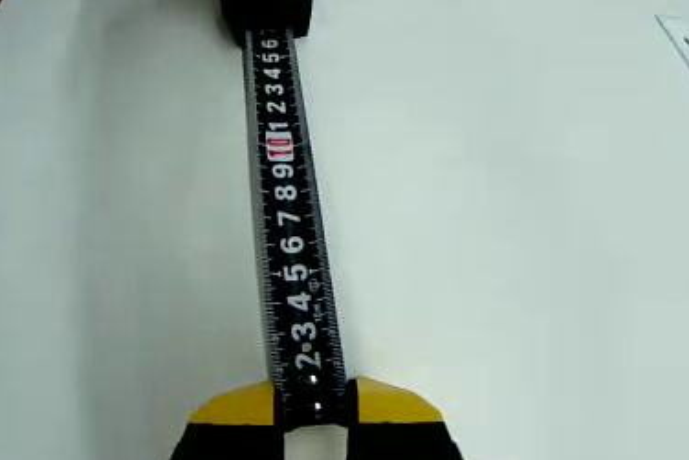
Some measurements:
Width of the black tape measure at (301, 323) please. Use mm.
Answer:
About 22 mm, judging by the image.
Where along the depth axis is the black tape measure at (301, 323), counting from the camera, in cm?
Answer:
Approximately 12.1 cm.
